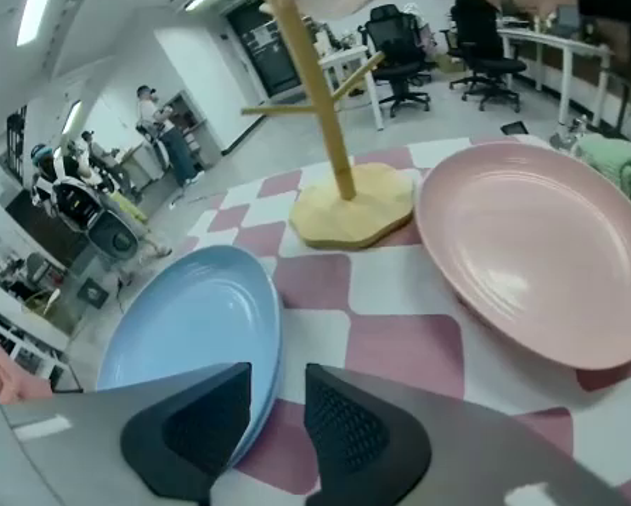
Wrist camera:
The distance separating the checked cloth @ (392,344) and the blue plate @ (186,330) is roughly 21.5 cm.
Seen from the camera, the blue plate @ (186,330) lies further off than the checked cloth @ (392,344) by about 5.7 cm.
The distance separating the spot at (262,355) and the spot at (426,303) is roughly 14.2 cm.
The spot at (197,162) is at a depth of 313.6 cm.
